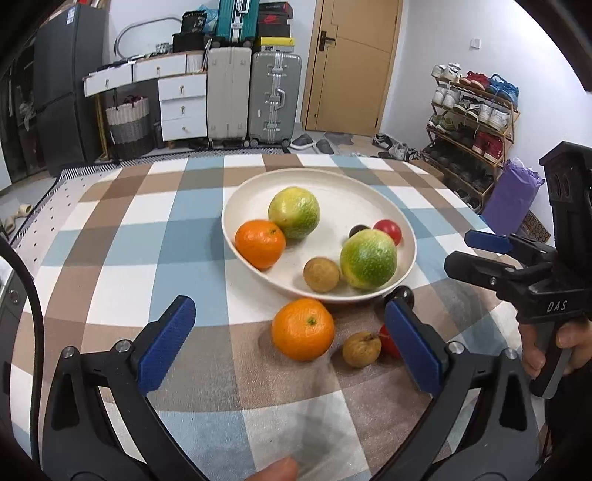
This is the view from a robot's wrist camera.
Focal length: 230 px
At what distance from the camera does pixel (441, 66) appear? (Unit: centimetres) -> 102
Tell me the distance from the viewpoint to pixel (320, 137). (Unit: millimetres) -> 1952
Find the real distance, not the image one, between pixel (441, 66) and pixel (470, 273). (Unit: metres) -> 1.79
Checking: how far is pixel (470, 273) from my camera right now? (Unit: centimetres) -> 11
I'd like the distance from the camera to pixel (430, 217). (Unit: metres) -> 0.30
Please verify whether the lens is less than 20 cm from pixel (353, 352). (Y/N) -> Y
